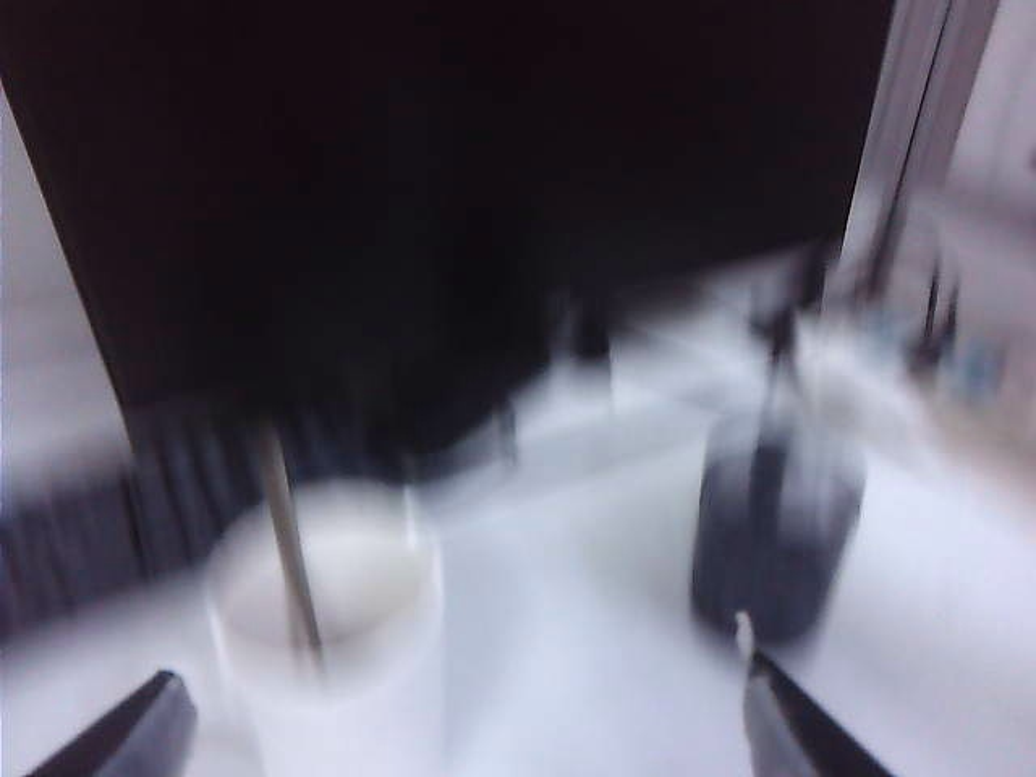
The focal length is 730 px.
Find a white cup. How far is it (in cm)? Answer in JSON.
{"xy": [361, 713], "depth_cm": 25.9}
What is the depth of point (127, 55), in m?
0.328
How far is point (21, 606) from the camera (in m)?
0.402
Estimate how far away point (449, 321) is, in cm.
47.3
